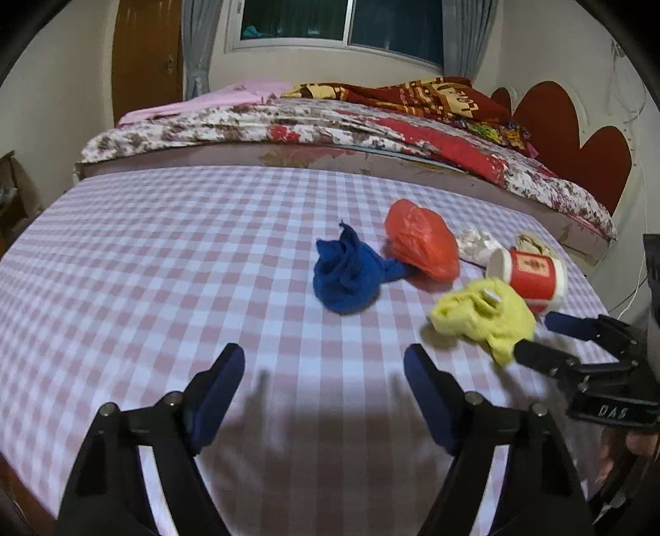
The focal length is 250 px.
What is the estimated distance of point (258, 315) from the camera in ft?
0.604

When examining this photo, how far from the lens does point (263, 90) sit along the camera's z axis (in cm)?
101.9

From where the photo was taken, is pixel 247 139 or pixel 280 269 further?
pixel 247 139

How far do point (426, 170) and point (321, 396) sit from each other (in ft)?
1.576

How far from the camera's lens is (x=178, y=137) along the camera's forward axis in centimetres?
40.0

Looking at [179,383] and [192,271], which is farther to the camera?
[192,271]

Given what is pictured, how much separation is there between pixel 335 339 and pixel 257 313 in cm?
6.1

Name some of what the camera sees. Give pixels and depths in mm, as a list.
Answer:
- blue rag [347,276]: 164 mm
- checked bed [165,256]: 217 mm

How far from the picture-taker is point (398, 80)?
133.6 centimetres

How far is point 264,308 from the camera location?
189 mm

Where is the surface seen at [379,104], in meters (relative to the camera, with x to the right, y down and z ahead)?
(0.275, -0.861, 0.993)

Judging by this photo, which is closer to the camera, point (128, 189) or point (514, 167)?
point (128, 189)

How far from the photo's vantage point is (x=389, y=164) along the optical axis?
0.452 m

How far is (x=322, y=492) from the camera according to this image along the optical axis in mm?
101

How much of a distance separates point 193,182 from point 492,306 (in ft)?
1.378

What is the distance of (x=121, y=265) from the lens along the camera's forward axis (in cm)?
19.9

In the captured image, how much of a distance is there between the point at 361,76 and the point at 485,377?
192.4 centimetres

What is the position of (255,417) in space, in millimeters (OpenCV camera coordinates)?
(-39, 80, 130)
